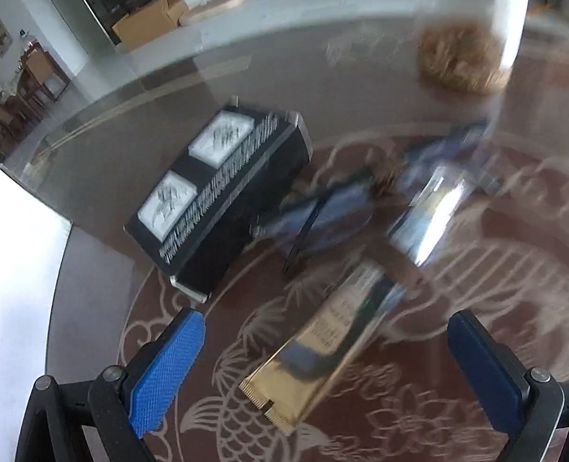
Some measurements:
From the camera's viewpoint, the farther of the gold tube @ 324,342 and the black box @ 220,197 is the black box.
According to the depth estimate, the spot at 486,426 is 3 inches from the camera.
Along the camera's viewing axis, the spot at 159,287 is 7 inches out.
